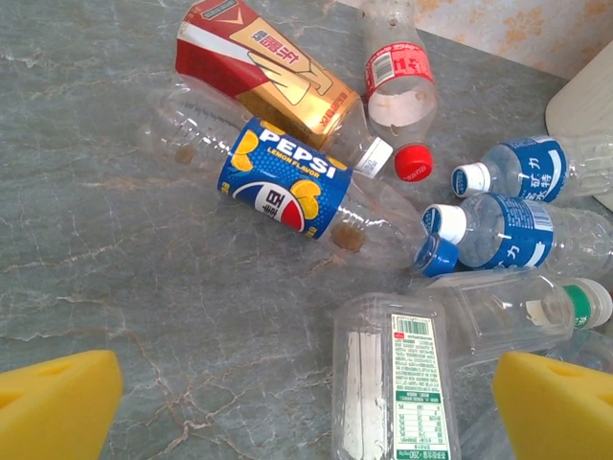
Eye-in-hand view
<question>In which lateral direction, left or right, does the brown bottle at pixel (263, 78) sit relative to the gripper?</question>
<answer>left</answer>
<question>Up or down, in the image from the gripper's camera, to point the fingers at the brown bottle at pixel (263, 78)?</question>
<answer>up</answer>
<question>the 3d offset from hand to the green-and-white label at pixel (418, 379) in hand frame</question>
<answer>right: 5.8 cm, down: 8.3 cm and forward: 7.4 cm</answer>
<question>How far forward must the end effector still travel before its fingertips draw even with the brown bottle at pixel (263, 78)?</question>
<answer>about 22.0 cm</answer>
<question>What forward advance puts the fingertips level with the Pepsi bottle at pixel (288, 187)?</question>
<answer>about 15.6 cm</answer>
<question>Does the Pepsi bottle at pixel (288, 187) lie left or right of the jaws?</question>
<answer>left</answer>
